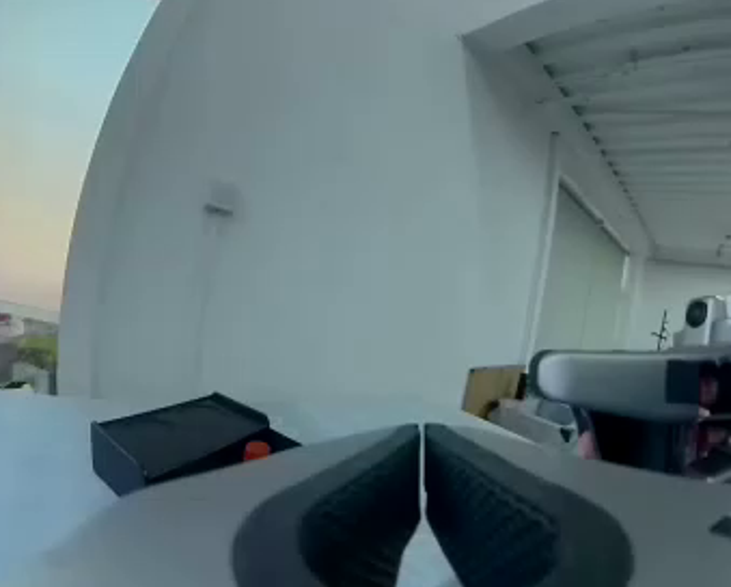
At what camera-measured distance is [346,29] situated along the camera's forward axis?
1001mm

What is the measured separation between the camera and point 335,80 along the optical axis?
1025 millimetres

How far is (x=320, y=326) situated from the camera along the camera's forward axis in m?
1.150

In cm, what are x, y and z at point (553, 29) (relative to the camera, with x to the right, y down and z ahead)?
(82.3, -122.8, 106.0)

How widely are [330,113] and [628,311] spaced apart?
517.4cm

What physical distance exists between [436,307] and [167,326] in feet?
3.503

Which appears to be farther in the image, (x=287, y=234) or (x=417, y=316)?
(x=417, y=316)

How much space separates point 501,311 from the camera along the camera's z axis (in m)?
1.802

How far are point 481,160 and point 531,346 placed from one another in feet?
4.170

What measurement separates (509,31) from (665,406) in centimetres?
179.3

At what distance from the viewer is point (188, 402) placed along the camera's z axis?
1.805ft

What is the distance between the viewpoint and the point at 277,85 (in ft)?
3.029

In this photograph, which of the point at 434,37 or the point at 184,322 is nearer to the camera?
the point at 184,322

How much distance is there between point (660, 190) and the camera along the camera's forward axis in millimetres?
2460

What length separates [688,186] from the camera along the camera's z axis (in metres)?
2.142

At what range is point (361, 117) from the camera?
111.0 cm

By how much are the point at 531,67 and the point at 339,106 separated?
1378 millimetres

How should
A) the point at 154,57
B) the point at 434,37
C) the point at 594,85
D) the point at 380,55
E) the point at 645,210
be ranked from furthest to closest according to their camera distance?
the point at 645,210 > the point at 594,85 > the point at 434,37 > the point at 380,55 > the point at 154,57

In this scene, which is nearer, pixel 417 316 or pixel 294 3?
pixel 294 3

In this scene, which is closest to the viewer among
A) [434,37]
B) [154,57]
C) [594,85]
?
[154,57]

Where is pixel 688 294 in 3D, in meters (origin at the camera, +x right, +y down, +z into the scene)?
(4.754, 0.109, 3.416)

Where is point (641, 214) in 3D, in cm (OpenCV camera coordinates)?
(348.7, -97.7, 315.9)

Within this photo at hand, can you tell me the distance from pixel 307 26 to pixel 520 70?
1300mm
